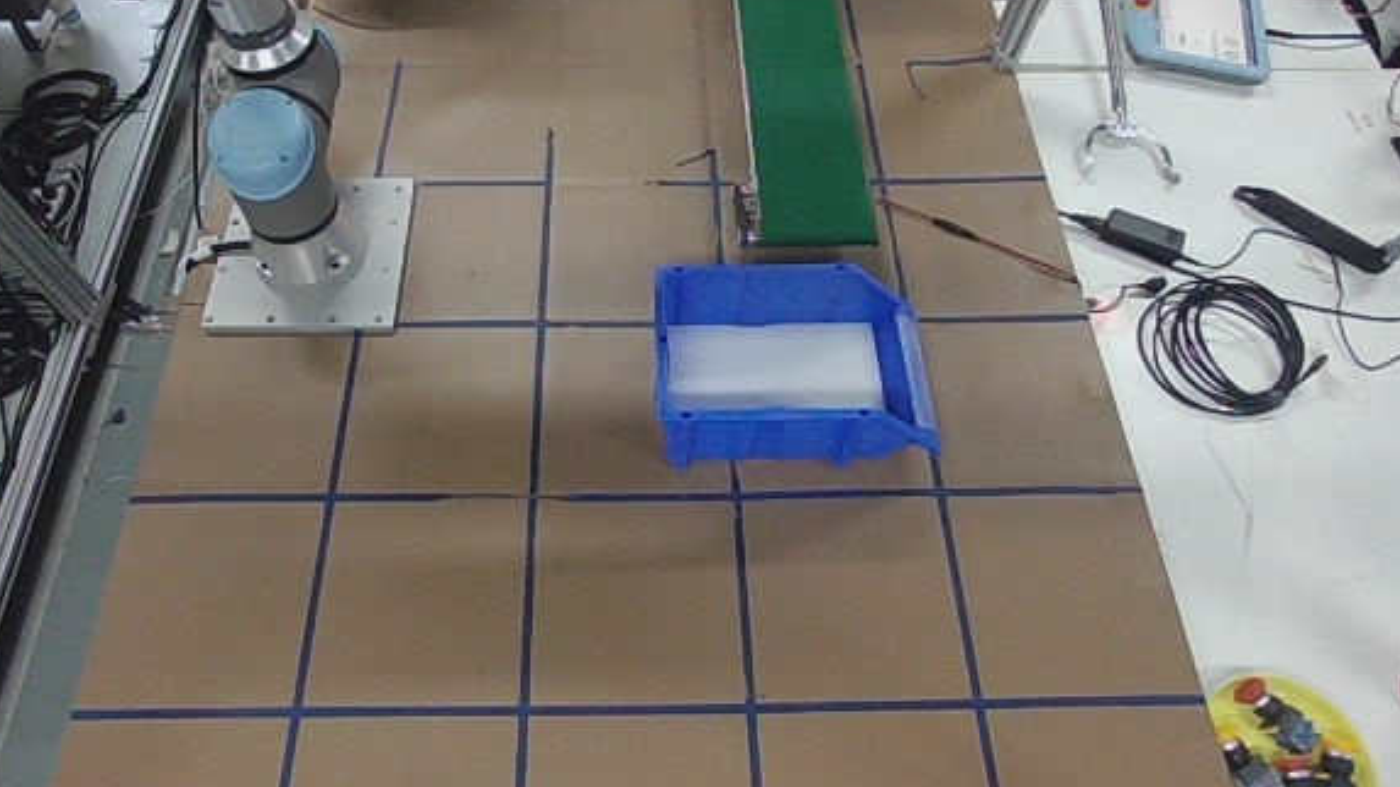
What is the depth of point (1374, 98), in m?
1.461
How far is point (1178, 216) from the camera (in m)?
1.353
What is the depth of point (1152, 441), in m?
1.174
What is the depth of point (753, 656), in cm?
97.1
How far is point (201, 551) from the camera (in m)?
1.031
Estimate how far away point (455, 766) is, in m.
0.921
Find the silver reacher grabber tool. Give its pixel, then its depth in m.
(1122, 128), 1.433 m
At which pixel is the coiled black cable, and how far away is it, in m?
(1266, 377), 1.213 m
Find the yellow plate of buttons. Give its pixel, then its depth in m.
(1293, 761), 0.951 m
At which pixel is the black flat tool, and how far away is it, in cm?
(1281, 211), 134.1 cm
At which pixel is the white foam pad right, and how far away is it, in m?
(787, 362), 1.113 m
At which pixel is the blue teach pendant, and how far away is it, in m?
(1191, 15), 1.528 m
